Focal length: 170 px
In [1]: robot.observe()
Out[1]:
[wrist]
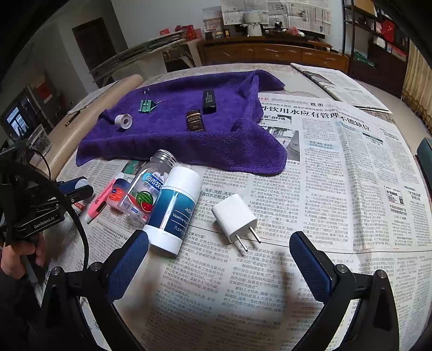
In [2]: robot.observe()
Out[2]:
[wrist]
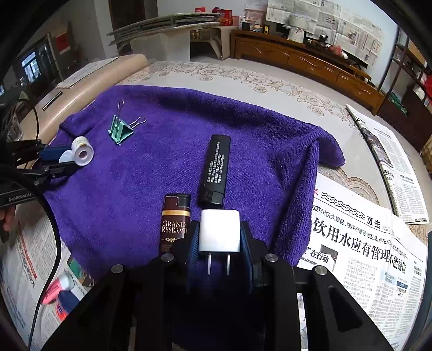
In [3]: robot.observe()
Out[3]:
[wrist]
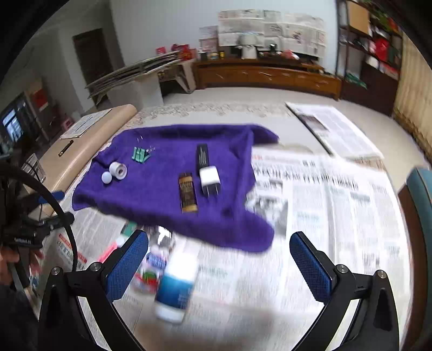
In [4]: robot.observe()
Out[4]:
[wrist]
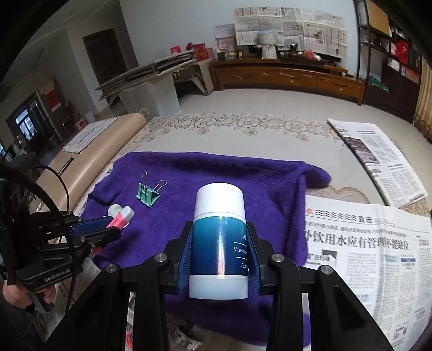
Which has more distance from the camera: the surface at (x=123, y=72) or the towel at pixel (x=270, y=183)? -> the surface at (x=123, y=72)
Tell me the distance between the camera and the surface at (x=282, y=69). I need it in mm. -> 1382 mm
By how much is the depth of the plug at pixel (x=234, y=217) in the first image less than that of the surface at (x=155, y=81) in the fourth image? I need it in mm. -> 992 mm
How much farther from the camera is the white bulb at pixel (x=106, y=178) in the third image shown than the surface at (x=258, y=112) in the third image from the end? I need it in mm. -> 118 mm
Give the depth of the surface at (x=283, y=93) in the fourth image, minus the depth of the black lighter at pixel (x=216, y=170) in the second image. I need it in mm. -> 1357 mm
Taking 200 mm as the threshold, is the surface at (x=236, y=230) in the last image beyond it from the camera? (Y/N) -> N
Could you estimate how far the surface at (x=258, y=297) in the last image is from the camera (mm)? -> 138 mm
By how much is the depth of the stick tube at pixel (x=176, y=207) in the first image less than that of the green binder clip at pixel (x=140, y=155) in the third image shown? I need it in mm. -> 189 mm
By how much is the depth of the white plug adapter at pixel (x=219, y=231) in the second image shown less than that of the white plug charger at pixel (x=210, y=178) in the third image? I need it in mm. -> 132 mm
